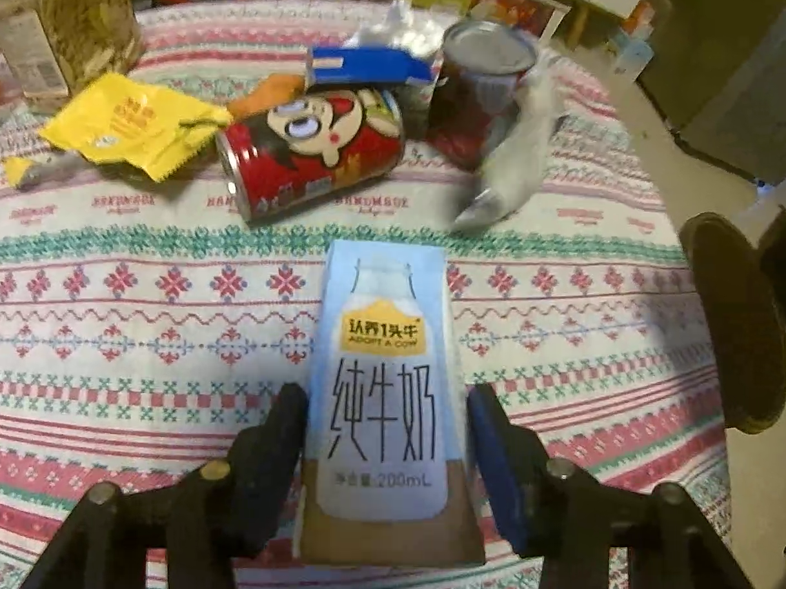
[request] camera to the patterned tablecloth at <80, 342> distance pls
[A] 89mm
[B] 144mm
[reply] B
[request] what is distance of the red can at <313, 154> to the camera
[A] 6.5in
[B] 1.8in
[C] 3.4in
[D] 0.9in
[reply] A
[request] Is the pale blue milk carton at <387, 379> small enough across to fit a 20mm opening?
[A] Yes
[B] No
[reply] B
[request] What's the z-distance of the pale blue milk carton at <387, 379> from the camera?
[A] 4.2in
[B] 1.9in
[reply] A
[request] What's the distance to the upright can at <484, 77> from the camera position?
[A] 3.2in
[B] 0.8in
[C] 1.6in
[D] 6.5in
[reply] D
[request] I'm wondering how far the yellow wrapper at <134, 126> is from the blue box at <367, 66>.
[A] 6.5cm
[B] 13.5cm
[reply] B
